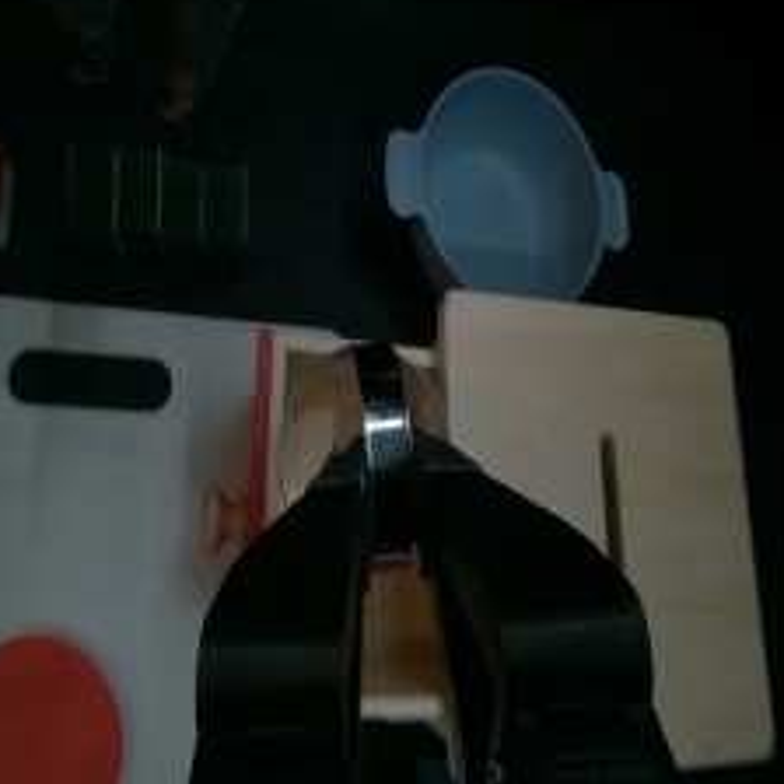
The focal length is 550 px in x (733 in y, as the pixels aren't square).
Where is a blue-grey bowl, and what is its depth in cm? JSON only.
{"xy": [509, 187], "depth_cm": 36.5}
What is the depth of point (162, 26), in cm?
33.9
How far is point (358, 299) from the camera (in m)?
0.337
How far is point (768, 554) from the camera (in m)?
0.382
